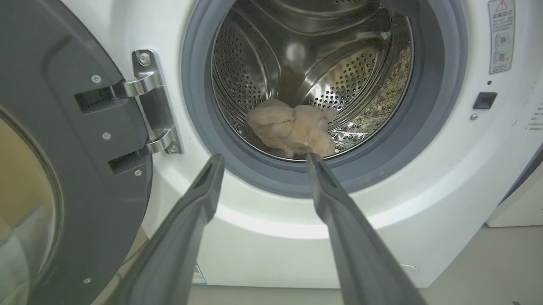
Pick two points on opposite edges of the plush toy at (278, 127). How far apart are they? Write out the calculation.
Real size ≈ 20.4 cm
Opposite edges: (248, 122), (331, 137)
Apparent size = √((331 - 248)² + (137 - 122)²) = 84 px
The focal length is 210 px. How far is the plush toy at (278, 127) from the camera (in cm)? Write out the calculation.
Distance = focal length · real size / apparent size = 210 · 20.4 / 84 = 51.0 cm
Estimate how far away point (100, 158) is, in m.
0.216
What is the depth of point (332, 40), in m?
0.544
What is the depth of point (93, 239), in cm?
24.0
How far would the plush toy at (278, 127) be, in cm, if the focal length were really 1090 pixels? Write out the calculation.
Distance = focal length · real size / apparent size = 1090 · 20.4 / 84 = 264.7 cm
